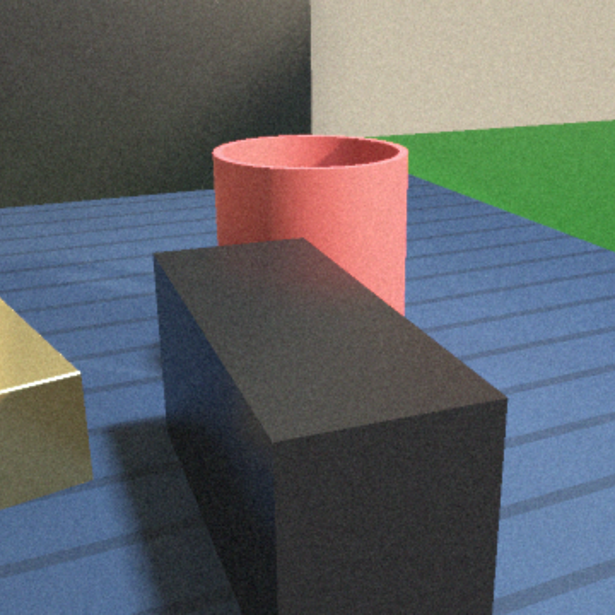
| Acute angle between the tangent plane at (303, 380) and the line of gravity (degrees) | 90 |
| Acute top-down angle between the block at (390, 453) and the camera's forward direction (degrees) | 19 |
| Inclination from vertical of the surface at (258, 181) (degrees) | 0 |
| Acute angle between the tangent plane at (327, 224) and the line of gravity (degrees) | 0 |
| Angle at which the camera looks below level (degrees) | 20 |
